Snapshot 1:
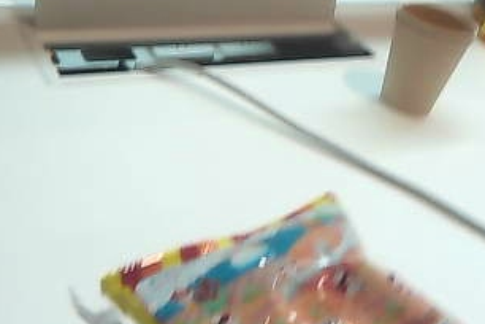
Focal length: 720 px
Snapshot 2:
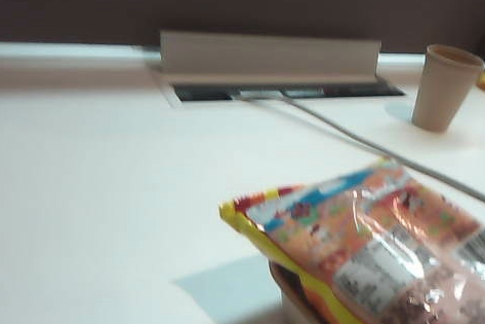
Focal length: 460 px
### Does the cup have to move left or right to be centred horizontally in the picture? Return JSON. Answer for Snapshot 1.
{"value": "left"}

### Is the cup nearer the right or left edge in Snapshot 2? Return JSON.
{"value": "right"}

